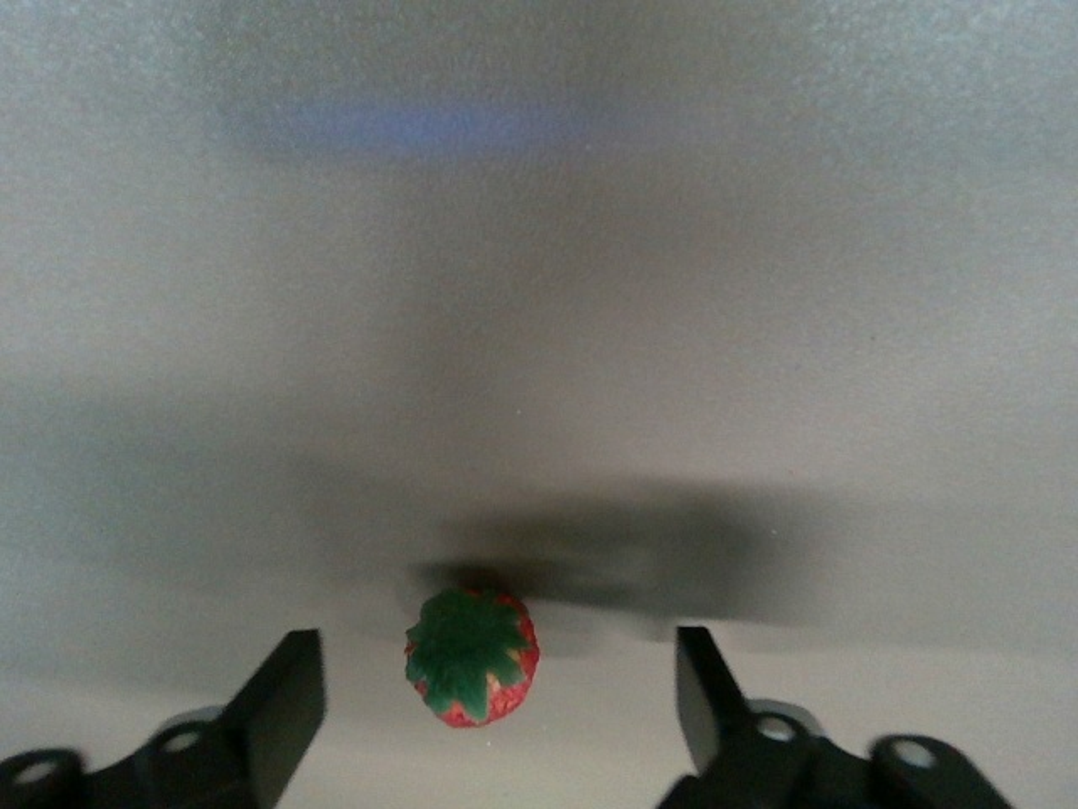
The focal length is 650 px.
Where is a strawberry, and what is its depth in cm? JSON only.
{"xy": [474, 649], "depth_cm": 14.6}
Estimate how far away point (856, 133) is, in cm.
9.9
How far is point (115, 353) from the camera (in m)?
0.147
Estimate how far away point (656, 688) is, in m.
0.178
